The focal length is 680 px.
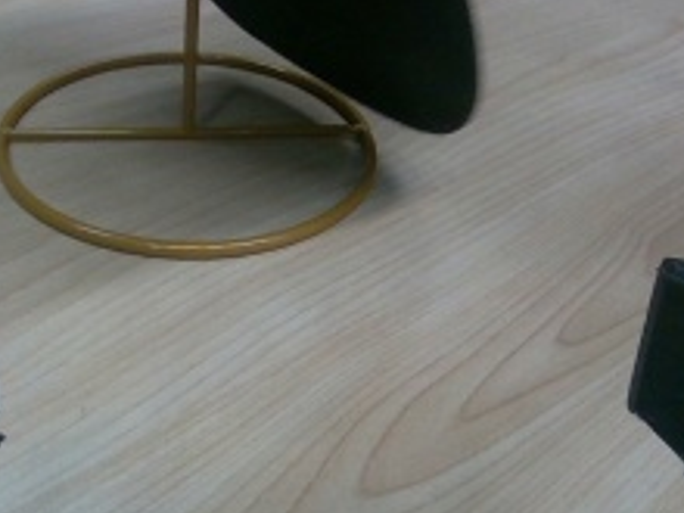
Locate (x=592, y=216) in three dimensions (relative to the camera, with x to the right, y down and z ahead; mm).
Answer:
(98, -16, 284)

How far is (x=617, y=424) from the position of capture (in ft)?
0.660

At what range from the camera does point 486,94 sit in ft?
1.177

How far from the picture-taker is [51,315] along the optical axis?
19.4 centimetres

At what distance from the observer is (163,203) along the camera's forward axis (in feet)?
0.800

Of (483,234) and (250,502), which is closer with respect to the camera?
(250,502)

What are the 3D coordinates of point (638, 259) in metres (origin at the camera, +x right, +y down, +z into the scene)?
(0.108, 0.001, 0.265)

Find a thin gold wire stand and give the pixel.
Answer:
(188,147)

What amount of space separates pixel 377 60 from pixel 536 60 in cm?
20.4

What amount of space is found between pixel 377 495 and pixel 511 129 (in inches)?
8.45

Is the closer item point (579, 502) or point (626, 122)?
point (579, 502)

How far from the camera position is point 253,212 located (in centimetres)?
24.8

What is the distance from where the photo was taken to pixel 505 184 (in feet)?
0.959

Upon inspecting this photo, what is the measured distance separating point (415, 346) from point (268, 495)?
0.069 m

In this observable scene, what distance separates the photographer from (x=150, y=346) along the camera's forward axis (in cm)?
19.2

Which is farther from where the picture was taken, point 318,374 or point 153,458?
point 318,374

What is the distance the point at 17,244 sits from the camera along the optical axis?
0.216 meters

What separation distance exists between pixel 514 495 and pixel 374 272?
0.086 meters
